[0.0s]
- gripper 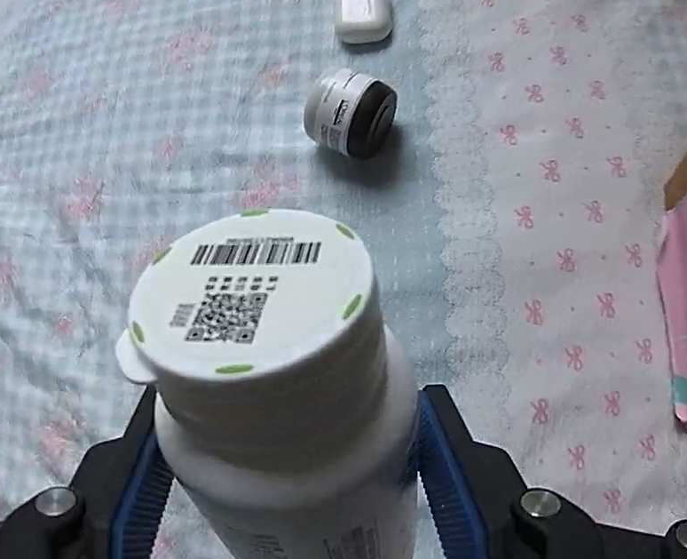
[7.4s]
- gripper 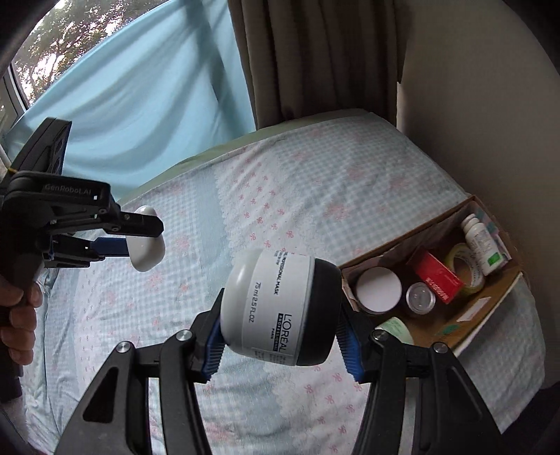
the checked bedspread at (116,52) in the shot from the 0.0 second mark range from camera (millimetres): 440
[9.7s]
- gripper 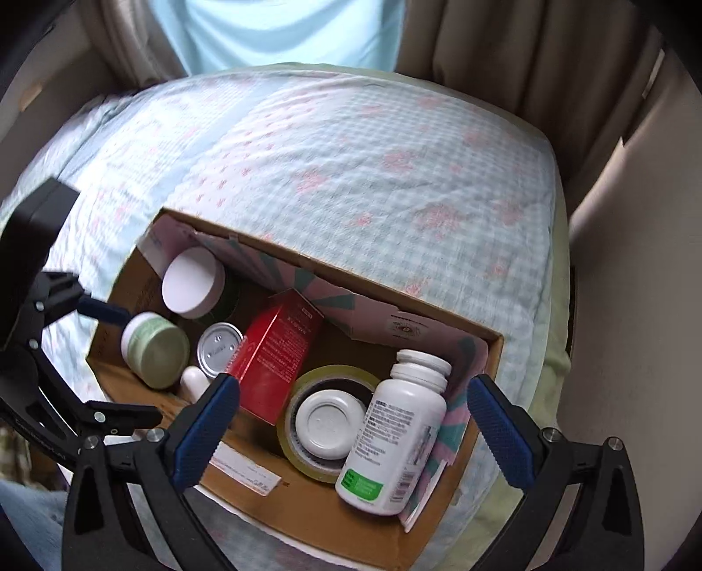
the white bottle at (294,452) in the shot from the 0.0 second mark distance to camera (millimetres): 79
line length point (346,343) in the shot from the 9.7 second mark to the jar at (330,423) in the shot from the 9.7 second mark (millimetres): 82
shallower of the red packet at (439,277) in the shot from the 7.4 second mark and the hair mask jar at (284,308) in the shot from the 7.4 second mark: hair mask jar
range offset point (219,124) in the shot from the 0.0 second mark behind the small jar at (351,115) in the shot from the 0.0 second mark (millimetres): 68
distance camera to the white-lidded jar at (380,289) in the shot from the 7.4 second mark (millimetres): 280
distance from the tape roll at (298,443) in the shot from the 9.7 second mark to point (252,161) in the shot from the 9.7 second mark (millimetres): 378
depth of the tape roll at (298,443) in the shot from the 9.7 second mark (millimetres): 188
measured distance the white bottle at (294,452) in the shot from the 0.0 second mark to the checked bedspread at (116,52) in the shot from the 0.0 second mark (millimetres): 475
